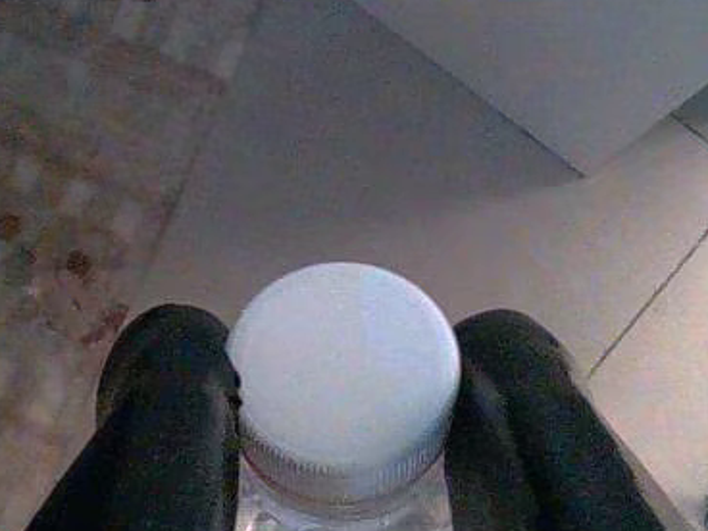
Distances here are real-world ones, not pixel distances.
distance from the point at (551, 487) to the point at (424, 29): 61 cm.
dist the point at (410, 460) to the point at (314, 126): 60 cm.
camera depth of the point at (410, 460): 9 cm.
farther object (the point at (637, 204) | the point at (356, 485)): The point at (637, 204).
closest between the point at (551, 487) and the point at (281, 27): The point at (551, 487).
estimated depth of the point at (424, 29): 64 cm.
range to the point at (314, 126): 67 cm.
direct distance the point at (637, 204)–the point at (281, 27): 33 cm.
